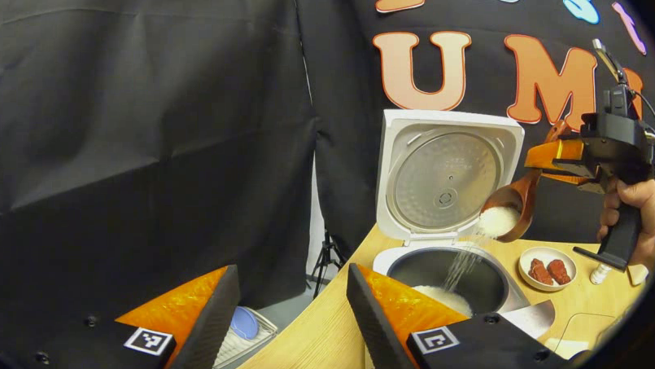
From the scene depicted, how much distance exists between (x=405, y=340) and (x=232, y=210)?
721mm

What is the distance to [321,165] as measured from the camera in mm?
1147

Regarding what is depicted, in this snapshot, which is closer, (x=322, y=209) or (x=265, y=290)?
(x=265, y=290)

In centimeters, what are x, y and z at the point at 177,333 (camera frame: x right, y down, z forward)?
(-5.2, 6.5, 7.0)

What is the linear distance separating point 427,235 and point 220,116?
59.2 cm

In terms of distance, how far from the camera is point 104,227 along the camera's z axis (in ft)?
1.248

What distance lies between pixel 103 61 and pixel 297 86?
0.720 metres

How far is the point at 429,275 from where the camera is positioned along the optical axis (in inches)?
18.99

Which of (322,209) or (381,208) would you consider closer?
(381,208)

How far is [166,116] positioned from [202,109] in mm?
109

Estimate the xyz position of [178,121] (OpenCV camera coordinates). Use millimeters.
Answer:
(-337, -161, 506)

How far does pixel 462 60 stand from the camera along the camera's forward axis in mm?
663

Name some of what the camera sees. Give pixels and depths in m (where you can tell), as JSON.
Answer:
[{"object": "wooden spoon", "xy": [513, 202]}, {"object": "rice cooker", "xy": [448, 195], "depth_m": 0.421}]

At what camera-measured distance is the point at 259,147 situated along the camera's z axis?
799 millimetres

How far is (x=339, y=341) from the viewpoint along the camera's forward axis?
0.391 meters

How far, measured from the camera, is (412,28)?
710 mm

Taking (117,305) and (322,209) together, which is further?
(322,209)

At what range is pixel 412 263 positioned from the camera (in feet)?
1.498
